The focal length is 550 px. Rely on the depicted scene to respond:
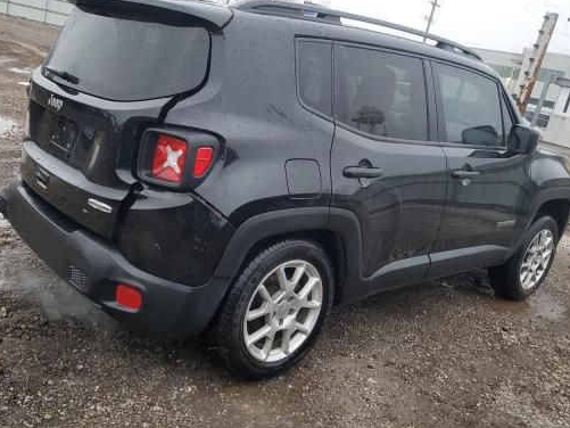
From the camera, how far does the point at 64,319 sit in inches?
123

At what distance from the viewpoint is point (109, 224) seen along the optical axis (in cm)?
245

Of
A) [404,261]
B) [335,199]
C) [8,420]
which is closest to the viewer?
[8,420]

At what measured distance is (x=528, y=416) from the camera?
3.22 metres

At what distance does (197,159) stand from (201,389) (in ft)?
3.94

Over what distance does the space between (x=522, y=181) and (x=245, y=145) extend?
8.85ft

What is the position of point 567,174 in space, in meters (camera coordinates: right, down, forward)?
(2.47, -0.35, 4.88)

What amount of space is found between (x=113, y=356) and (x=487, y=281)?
12.4ft

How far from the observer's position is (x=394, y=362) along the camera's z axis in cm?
345

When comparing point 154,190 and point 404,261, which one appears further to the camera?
point 404,261

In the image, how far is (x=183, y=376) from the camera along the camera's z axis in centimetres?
286

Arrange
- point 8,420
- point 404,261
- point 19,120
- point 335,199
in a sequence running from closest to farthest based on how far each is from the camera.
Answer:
point 8,420 → point 335,199 → point 404,261 → point 19,120

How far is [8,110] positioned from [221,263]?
7.27 metres

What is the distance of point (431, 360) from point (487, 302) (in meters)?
1.47

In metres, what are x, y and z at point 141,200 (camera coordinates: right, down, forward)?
(-0.62, -0.06, 2.38)

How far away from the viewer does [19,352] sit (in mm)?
2763

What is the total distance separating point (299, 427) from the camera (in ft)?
8.76

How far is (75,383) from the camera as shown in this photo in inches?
104

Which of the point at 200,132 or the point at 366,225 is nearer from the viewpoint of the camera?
the point at 200,132

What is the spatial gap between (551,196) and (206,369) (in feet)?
10.8

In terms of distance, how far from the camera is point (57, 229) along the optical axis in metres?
2.63

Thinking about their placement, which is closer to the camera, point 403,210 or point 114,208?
point 114,208

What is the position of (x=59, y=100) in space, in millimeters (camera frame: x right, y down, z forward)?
(-1123, -564, 2725)
